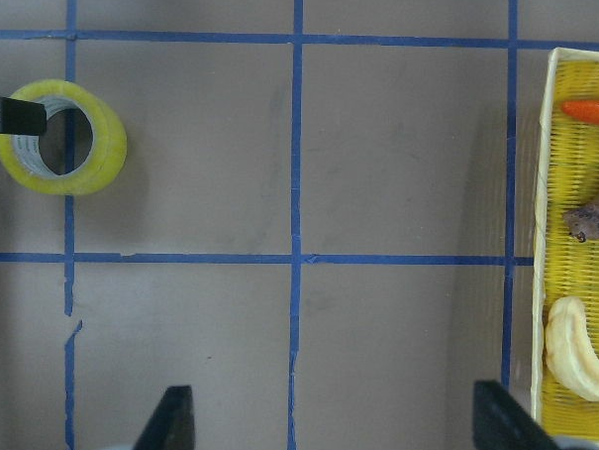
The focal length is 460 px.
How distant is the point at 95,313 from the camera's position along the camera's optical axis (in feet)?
1.625

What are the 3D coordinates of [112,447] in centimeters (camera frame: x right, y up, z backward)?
(-20.6, -24.4, -50.2)

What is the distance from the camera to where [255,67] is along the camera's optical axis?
0.491 metres

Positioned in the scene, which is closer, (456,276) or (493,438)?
(493,438)

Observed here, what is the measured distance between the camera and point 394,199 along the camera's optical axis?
50.1 cm

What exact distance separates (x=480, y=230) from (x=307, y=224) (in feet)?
0.630

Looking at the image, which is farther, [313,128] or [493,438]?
[313,128]

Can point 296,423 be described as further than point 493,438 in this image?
Yes

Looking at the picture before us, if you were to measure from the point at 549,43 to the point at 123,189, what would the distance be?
491mm

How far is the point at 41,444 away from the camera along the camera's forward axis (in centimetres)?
49.9

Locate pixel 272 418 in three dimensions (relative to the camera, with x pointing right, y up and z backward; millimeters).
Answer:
(-30, -214, -506)

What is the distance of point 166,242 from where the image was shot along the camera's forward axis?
495 millimetres

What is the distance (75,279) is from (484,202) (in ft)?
1.487

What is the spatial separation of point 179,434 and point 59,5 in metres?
0.506

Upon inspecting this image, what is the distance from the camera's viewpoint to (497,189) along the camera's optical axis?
50.5 centimetres

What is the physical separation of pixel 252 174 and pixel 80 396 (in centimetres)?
30.7

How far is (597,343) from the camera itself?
1.632 feet

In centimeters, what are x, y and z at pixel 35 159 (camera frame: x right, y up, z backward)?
(-27.1, 6.8, -46.8)

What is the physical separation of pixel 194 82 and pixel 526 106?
1.189 ft

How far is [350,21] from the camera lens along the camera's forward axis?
49.3cm

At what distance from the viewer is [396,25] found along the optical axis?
0.494 meters
